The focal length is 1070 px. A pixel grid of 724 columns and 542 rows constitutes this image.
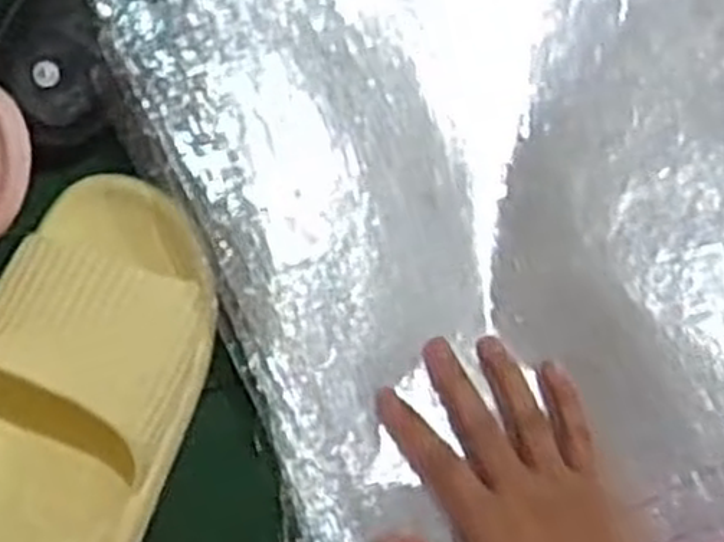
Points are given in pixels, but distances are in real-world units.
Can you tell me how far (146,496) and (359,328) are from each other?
0.128 metres

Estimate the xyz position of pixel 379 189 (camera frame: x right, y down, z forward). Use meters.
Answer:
(0.009, -0.042, 0.535)

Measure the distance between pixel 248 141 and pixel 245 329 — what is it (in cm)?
9.0

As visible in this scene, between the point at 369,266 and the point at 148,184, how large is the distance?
0.414 ft

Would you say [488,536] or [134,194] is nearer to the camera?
[488,536]

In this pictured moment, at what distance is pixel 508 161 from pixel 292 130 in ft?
0.374

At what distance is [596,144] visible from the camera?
552mm

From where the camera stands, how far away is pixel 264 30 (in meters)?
0.520

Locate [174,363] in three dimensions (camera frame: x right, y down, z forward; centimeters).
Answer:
(-9.1, 4.4, 51.9)

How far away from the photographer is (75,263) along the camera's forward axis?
0.513 meters

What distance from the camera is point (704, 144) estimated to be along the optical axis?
543 mm

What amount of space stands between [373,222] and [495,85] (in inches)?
3.89

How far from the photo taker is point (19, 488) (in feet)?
1.675

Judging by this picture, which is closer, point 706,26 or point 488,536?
point 488,536

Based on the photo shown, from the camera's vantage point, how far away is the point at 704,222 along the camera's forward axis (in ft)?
1.759

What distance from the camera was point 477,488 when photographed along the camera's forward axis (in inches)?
19.99

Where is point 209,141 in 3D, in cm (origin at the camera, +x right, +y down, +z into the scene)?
(-7.2, -6.1, 50.1)

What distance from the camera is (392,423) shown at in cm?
51.4

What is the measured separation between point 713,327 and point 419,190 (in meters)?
0.158

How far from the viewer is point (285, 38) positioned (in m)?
0.524

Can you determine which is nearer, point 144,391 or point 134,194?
point 144,391
